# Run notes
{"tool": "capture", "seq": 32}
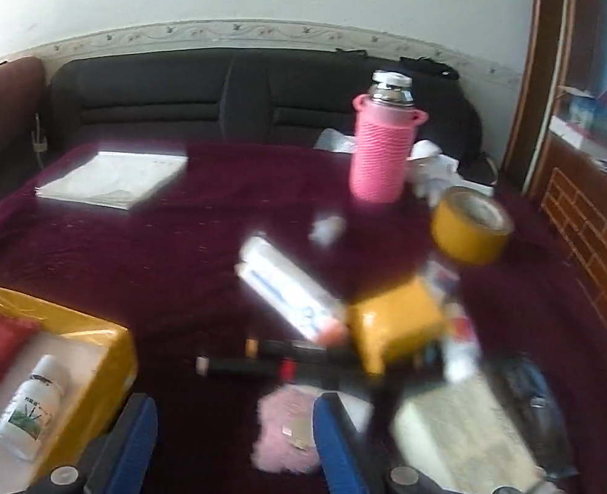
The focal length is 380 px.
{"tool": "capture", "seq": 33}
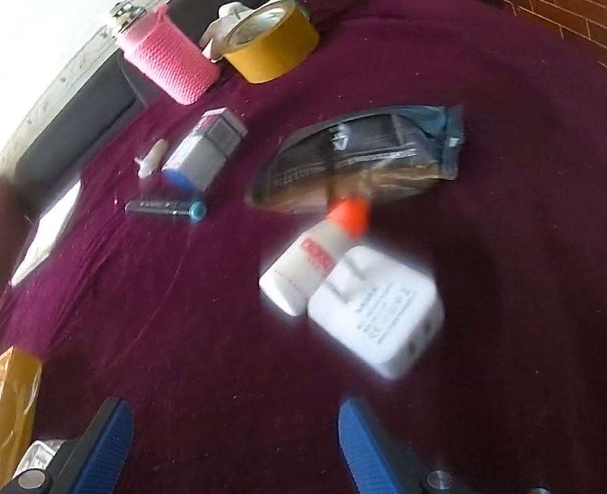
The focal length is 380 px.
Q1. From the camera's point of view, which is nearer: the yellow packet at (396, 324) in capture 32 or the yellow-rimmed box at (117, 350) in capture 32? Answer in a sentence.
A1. The closer one is the yellow-rimmed box.

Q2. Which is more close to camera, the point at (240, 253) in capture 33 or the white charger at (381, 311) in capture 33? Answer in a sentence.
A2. The white charger at (381, 311) in capture 33 sits closer.

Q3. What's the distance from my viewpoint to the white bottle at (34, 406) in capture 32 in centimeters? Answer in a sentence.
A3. The depth is 19.0 centimeters.

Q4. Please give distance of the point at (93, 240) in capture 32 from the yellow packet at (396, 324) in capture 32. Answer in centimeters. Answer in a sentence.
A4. They're about 34.8 centimeters apart.

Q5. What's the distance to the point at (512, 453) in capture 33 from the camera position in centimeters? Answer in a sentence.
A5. It's roughly 10.5 centimeters from the lens.

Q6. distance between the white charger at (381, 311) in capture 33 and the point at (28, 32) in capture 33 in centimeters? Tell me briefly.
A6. Straight line: 189.0 centimeters.

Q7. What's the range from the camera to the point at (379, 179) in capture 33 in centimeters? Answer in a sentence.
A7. It's about 19.9 centimeters away.

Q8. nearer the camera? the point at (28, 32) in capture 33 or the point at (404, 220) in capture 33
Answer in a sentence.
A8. The point at (404, 220) in capture 33 is closer.

